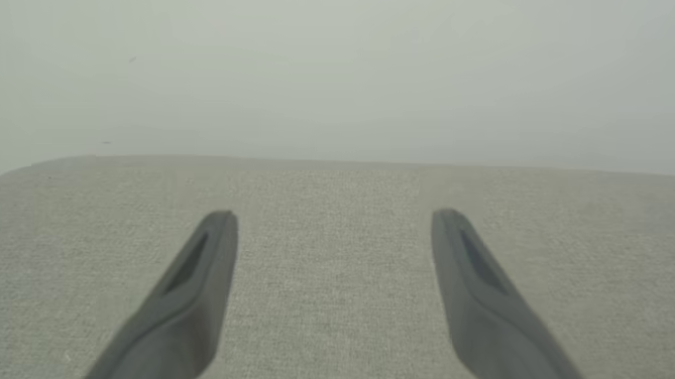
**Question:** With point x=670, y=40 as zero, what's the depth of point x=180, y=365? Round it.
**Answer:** Around -48 centimetres

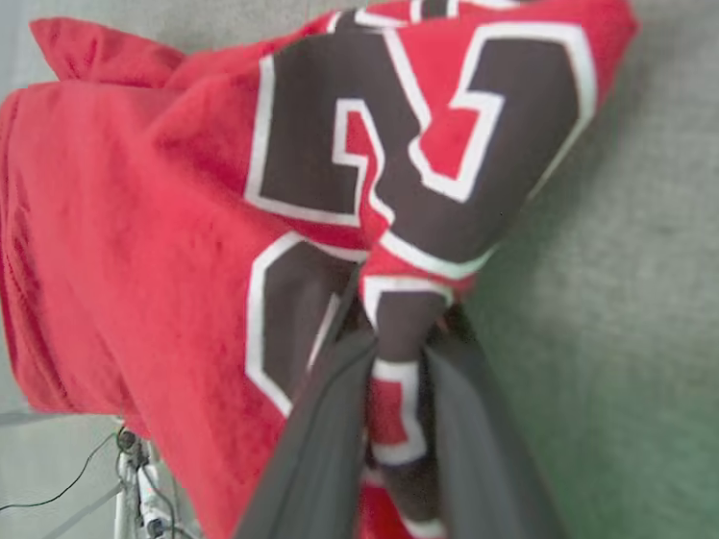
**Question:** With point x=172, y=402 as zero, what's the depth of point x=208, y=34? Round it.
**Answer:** Around 6 centimetres

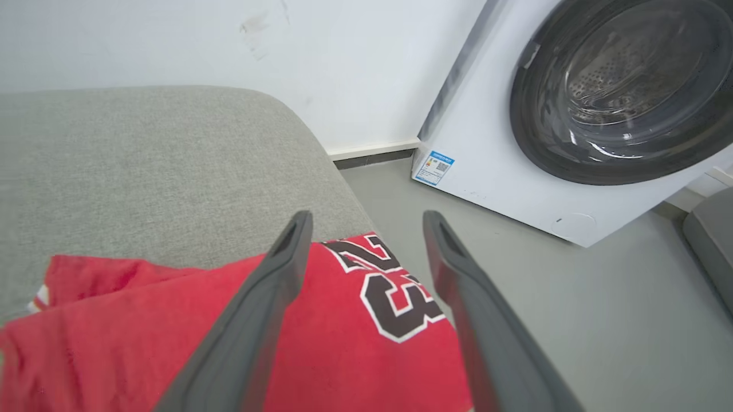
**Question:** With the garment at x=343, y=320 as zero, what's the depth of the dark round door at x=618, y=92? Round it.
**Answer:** Around 40 centimetres

